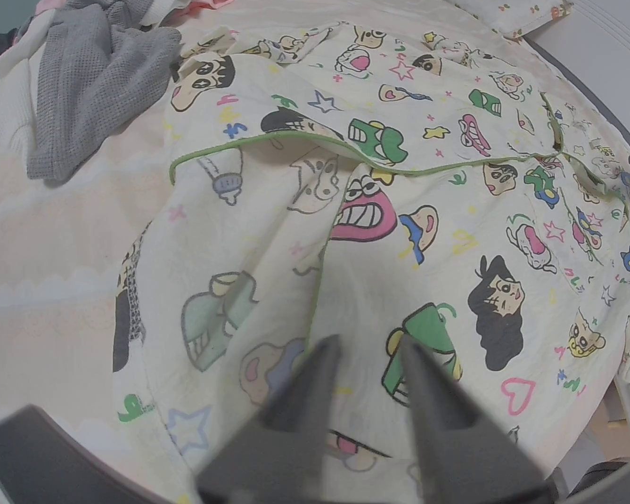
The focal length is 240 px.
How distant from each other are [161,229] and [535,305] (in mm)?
206

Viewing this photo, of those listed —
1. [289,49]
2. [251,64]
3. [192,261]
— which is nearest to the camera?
[192,261]

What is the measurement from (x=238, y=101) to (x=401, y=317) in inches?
5.29

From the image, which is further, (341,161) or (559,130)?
(559,130)

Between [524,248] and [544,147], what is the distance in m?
0.189

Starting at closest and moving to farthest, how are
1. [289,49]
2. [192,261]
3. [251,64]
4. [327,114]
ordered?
[192,261] < [251,64] < [327,114] < [289,49]

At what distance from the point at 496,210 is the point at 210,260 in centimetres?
17.9

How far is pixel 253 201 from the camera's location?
0.402ft

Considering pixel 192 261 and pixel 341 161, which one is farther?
pixel 341 161

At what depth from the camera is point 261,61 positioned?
13.4cm

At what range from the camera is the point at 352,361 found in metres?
0.104

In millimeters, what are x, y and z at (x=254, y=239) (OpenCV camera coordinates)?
(-30, -5, 121)

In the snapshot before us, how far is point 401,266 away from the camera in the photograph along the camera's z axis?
111 millimetres

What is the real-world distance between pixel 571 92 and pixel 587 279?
73.5cm

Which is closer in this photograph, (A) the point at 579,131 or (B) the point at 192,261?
(B) the point at 192,261

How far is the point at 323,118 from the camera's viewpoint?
0.494 feet

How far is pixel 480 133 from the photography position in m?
0.180

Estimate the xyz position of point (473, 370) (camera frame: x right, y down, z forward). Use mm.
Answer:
(77, 64, 104)

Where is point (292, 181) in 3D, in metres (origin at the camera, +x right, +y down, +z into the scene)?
(-0.013, -0.038, 0.130)

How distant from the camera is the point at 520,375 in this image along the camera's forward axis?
3.90 inches

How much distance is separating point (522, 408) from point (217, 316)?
162mm

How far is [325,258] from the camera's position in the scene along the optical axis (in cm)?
12.0

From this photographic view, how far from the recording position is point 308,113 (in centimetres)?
15.1
